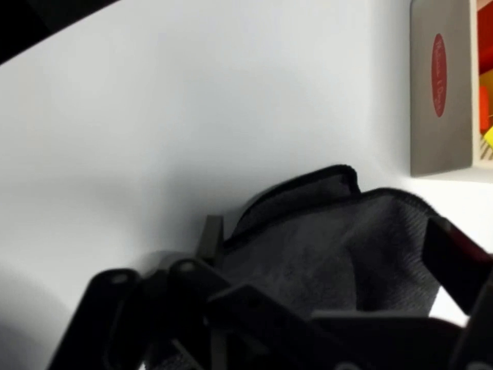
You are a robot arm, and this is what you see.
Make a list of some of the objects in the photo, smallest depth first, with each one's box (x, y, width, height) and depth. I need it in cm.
- black cloth: [219, 165, 221, 153]; 23.5 cm
- red block: [479, 86, 11, 48]; 24.7 cm

